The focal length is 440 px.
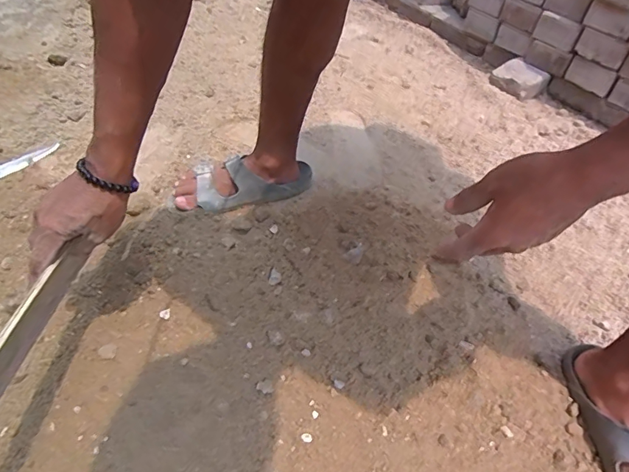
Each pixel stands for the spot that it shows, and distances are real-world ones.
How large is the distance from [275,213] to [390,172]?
0.26 meters

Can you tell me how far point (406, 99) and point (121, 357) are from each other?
2.749 feet

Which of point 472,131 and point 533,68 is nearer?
point 472,131

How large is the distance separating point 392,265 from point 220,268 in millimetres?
268

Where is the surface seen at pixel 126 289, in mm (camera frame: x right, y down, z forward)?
(-269, 77, 620)

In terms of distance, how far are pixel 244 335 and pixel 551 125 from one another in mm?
846

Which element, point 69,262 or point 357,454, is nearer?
point 69,262

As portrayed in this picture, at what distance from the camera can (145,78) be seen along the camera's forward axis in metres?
0.39

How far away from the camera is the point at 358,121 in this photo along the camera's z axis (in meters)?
0.98

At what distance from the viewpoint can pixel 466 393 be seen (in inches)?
22.52

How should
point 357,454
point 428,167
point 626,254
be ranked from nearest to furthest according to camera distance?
point 357,454, point 626,254, point 428,167

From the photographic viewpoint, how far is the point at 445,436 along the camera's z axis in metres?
0.54

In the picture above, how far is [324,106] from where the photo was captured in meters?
1.00

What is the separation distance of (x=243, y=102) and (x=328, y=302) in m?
0.56

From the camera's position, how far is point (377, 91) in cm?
107.4

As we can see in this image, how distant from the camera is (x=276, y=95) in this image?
0.64 meters

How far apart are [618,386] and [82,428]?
2.023 feet

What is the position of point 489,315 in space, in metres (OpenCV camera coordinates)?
(0.256, 0.116, 0.663)

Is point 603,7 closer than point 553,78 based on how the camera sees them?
Yes

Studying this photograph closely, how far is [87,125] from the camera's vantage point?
87.4cm

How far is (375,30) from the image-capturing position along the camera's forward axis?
128.9 centimetres

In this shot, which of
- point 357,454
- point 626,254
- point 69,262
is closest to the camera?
point 69,262

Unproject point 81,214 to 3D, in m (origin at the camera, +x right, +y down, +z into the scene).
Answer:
(-0.228, -0.021, 0.420)
